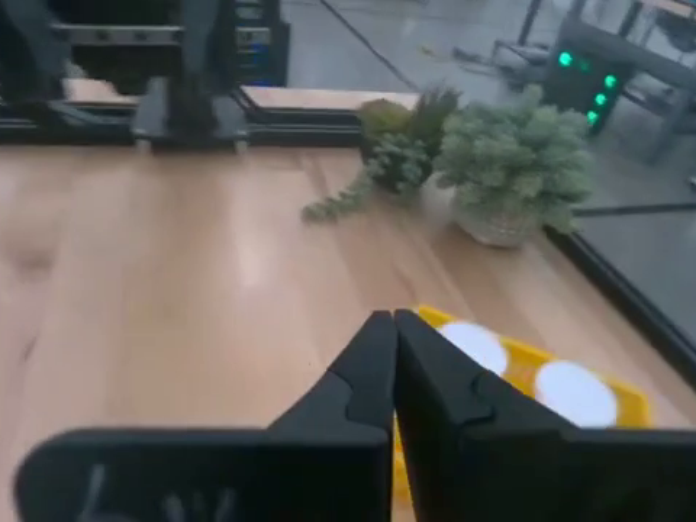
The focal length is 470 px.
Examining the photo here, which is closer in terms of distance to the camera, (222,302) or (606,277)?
(222,302)

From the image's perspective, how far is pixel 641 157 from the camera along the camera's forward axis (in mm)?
3295

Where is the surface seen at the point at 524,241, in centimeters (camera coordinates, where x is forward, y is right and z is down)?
(47.9, 18.0, -2.0)

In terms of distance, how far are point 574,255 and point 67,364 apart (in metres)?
0.457

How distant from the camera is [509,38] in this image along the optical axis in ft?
14.258

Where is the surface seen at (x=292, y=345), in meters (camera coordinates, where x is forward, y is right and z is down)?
(0.344, -0.041, 0.062)

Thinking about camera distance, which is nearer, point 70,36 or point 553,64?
point 70,36

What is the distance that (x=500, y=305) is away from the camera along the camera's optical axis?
1.361 feet

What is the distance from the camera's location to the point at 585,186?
0.410m

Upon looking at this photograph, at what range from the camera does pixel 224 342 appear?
33.5 cm

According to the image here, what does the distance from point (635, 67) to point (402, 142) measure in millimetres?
3565

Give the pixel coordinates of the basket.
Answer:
[625,395]

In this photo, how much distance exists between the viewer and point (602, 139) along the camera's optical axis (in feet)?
11.257

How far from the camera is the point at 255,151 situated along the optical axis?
558 millimetres

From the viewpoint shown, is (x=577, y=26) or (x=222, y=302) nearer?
(x=222, y=302)

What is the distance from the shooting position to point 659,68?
3114 mm

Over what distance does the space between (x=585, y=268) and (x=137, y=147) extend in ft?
1.620

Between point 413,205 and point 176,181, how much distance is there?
0.832ft
